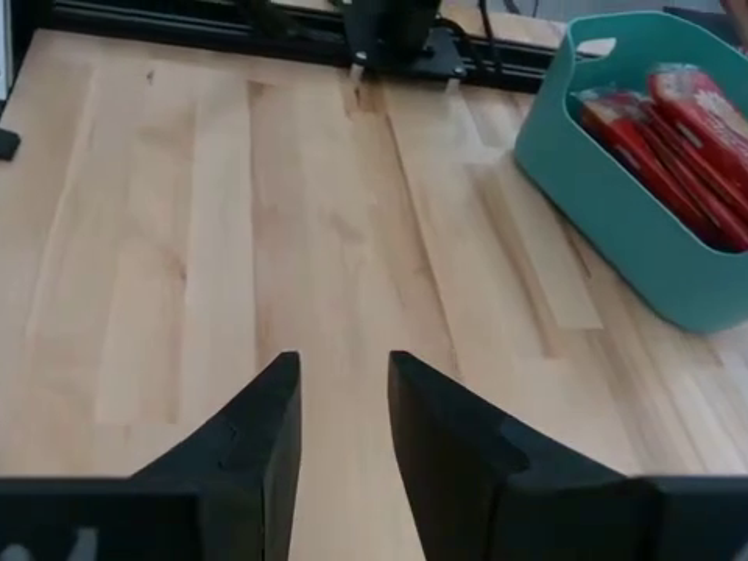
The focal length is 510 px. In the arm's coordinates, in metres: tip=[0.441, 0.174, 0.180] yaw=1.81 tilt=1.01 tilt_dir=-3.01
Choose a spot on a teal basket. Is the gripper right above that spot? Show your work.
Teal basket: at (705, 287)
Spot straight below the gripper: (258, 537)
Error right in the picture ≈ 0.312 m
Error up in the picture ≈ 0.166 m
Picture right, in the arm's axes = (cos(yaw), sin(yaw)) = (cos(1.81), sin(1.81)) = (-0.237, 0.972)
Picture up, in the arm's axes = (-sin(yaw), cos(yaw)) = (-0.972, -0.237)
Move = error right * picture right + error up * picture up = 0.312 * (-0.237, 0.972) + 0.166 * (-0.972, -0.237) = (-0.235, 0.264) m
New position = tip + move = (0.441, 0.174) + (-0.235, 0.264) = (0.206, 0.438) m
Length of the move = sqrt((-0.235)^2 + 0.264^2) = 0.353 m
Lined up (within 0.02 m)? 0.353 >= 0.02, so no
